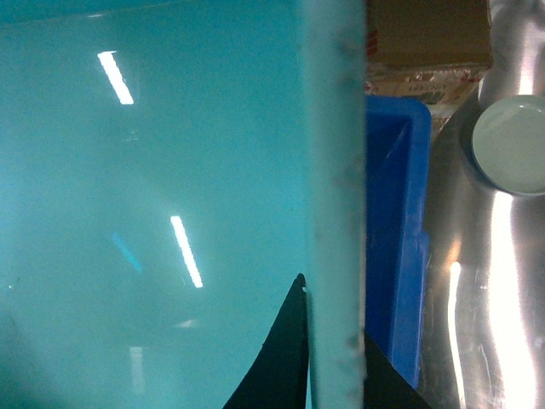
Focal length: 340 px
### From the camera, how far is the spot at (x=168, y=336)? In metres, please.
0.162 metres

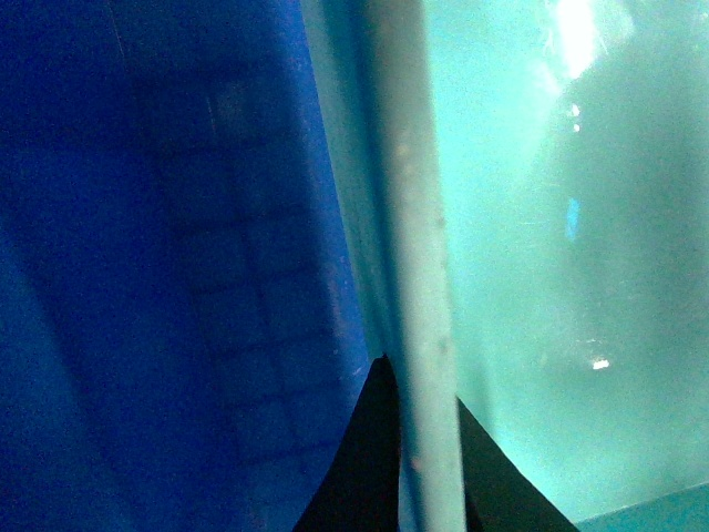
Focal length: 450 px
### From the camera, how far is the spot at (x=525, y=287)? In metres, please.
0.153 metres

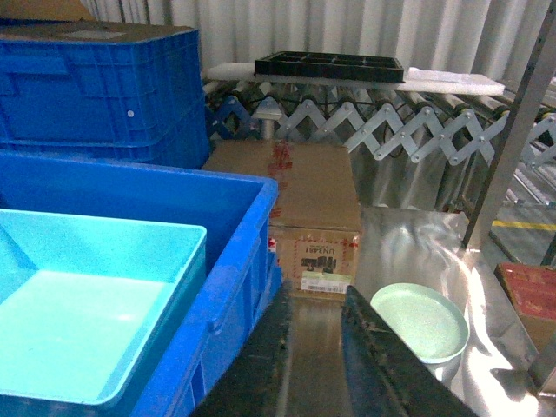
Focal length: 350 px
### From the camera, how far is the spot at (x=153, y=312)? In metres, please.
0.446 metres

